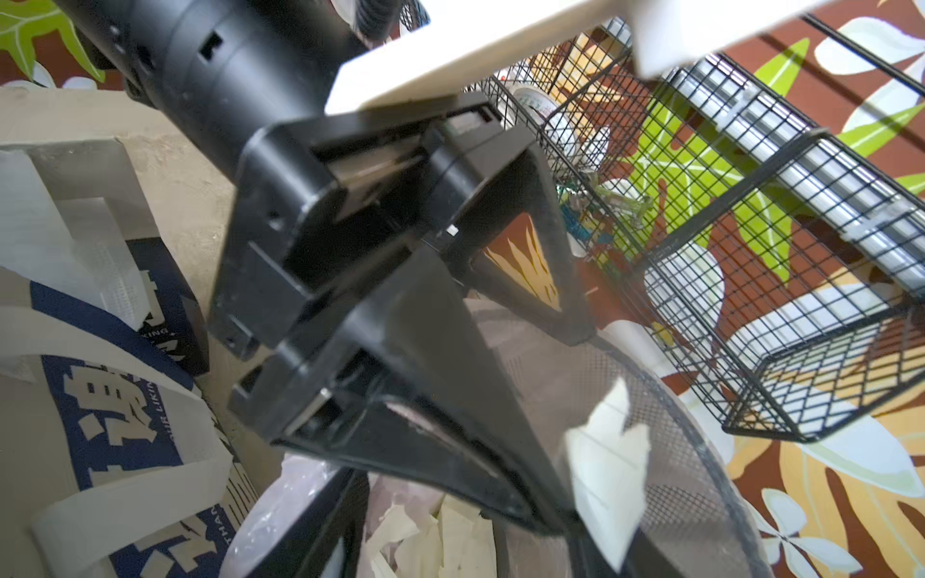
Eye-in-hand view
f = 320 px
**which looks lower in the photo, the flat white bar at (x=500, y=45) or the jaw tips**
the jaw tips

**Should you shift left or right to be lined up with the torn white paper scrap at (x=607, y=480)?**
right

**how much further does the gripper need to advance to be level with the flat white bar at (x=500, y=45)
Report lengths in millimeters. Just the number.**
11

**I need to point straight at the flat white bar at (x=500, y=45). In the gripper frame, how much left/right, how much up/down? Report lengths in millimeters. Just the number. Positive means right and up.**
(7, 99)

